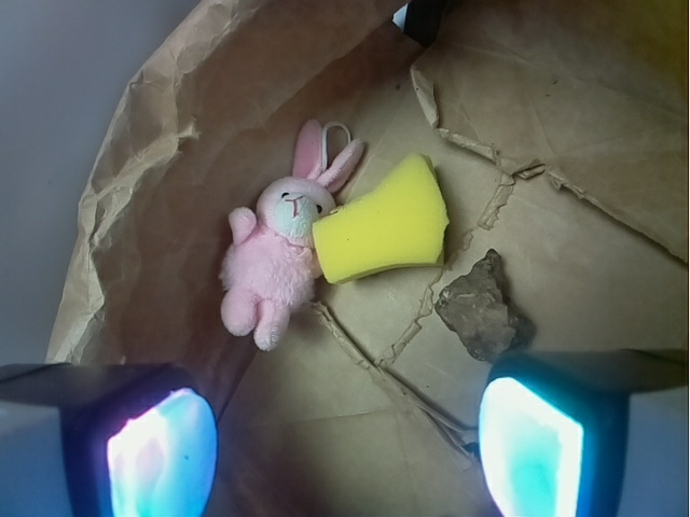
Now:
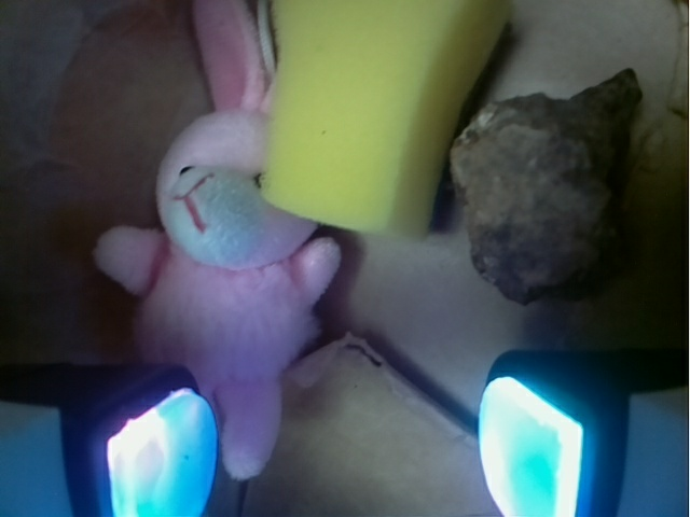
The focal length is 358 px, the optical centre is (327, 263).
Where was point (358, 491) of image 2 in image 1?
[309, 397]
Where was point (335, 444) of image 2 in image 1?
[302, 367]
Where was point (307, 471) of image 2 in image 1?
[282, 385]
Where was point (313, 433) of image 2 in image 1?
[291, 361]
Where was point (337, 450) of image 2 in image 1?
[303, 371]
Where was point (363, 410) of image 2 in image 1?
[322, 348]
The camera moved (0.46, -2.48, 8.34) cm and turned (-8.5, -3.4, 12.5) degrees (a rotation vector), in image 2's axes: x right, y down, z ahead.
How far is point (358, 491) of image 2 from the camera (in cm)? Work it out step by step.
Same point in image 1: (309, 397)
Lens distortion: too large to triangulate
Depth ≈ 9.6 cm
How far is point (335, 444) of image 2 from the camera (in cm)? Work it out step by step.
Same point in image 1: (302, 367)
Lens distortion: small
Corrected for the turn = (302, 367) rotated by (8.5, 3.4, -12.5) degrees = (340, 312)
Parallax in y = 312 - 444 = -132 px
Pixels from centre = 312 - 263 = 49 px
Depth = (focal length × move down - pixels from centre × move ahead) / parallax = (358 × (-2.48) - 49 × 8.34) / (-132) = (-887.84 - 408.66) / (-132) = -1296.5 / (-132) = 9.8 cm
